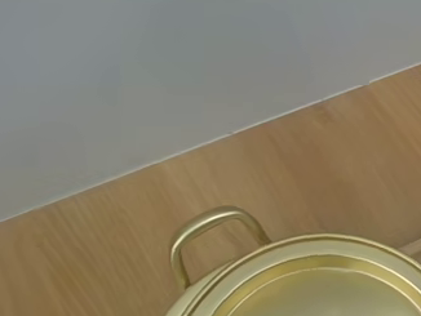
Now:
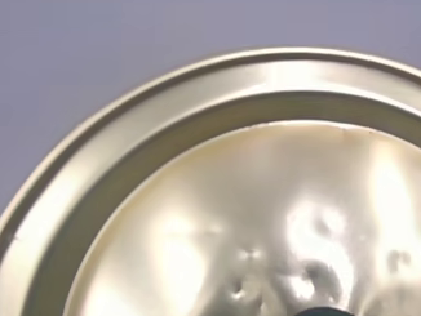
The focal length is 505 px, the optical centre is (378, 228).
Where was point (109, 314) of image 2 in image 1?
out of view
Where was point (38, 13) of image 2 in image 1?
out of view
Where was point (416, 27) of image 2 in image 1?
out of view
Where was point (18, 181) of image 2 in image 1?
out of view
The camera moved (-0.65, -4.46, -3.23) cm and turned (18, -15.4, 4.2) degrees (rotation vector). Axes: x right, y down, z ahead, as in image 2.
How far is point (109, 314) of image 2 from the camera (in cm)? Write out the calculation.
In image 1: out of view, so can't triangulate
Depth ≈ 14.0 cm
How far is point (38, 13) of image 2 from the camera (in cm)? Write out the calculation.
In image 1: out of view, so can't triangulate
Depth ≈ 15.5 cm
